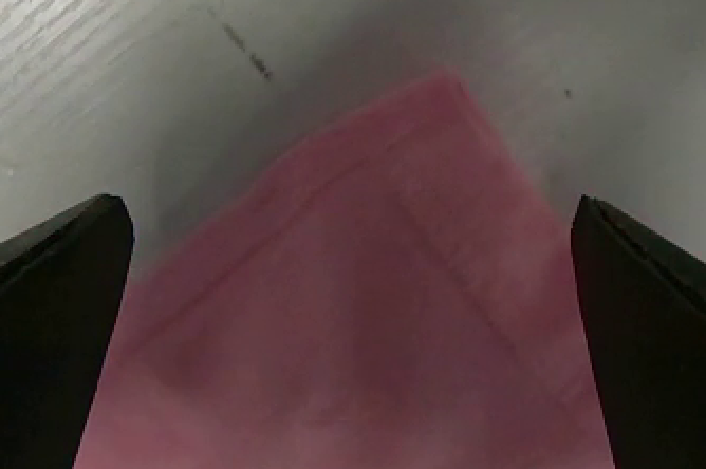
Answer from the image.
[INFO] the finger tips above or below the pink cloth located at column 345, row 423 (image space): above
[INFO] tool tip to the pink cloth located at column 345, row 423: 2.3 inches
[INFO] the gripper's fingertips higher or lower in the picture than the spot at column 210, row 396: higher
